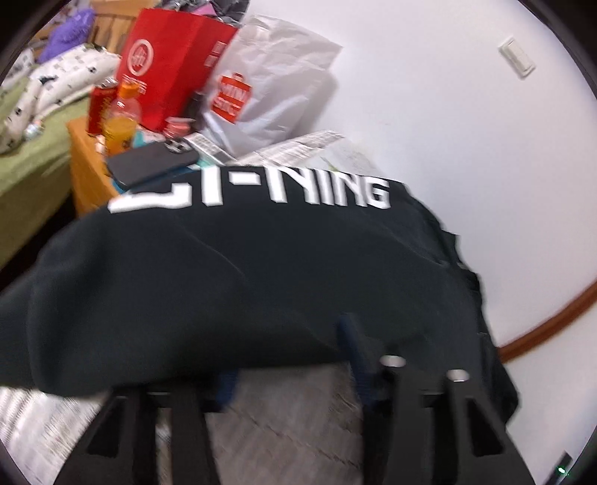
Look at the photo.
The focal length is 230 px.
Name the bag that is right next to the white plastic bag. A red bag
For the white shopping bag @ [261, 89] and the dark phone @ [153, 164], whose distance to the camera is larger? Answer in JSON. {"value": "white shopping bag"}
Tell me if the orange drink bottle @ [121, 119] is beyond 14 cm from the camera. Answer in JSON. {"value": true}
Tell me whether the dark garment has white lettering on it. Yes, the dark garment has white lettering on it.
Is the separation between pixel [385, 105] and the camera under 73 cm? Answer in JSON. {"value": true}
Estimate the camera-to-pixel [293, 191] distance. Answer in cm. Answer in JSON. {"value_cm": 20}
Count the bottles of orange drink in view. One bottle
